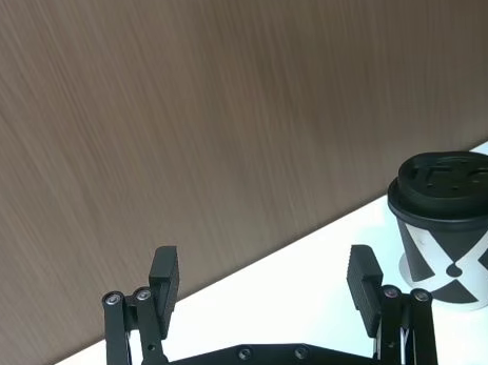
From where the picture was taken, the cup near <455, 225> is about 0.273 metres away.
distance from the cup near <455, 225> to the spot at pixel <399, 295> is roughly 0.145 metres
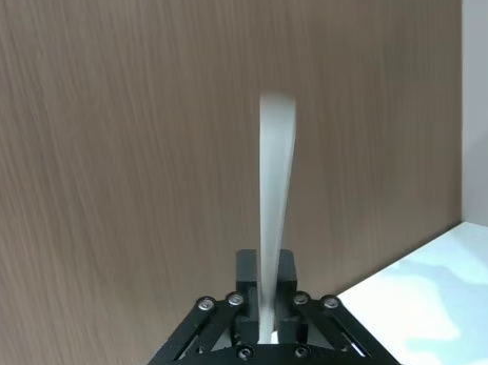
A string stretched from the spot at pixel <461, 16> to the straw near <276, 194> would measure 0.583 metres.
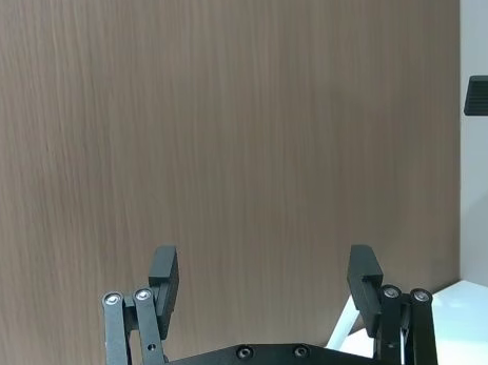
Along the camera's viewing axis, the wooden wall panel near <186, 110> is 0.410 metres out.
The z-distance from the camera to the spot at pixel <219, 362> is 0.132 metres.
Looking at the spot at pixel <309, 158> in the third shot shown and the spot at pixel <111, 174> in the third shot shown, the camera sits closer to the spot at pixel <111, 174> in the third shot shown.
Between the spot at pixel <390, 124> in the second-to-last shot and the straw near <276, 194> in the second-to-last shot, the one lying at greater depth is the spot at pixel <390, 124> in the second-to-last shot.
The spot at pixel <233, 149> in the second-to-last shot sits 0.415 metres from the camera.
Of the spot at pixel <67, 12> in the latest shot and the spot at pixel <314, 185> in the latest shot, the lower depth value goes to the spot at pixel <67, 12> in the latest shot.
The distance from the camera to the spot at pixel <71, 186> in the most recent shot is 0.358 metres.
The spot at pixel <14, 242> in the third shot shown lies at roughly 0.338 metres from the camera.
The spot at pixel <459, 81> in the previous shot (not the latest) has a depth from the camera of 0.606 metres.
